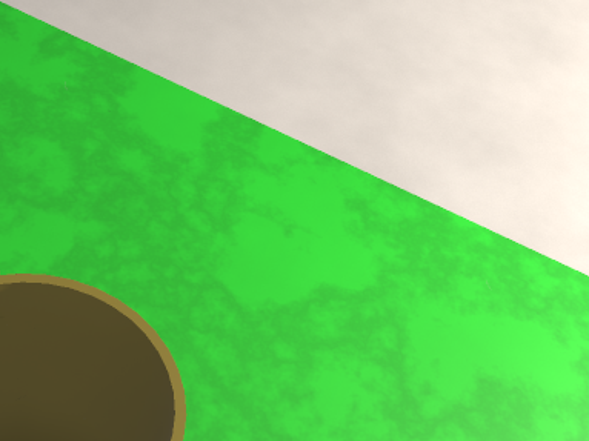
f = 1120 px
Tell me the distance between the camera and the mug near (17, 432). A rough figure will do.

36 cm

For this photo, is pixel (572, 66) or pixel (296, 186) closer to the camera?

pixel (296, 186)

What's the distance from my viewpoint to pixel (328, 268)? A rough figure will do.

47 cm

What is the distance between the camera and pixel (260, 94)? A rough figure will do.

53 cm

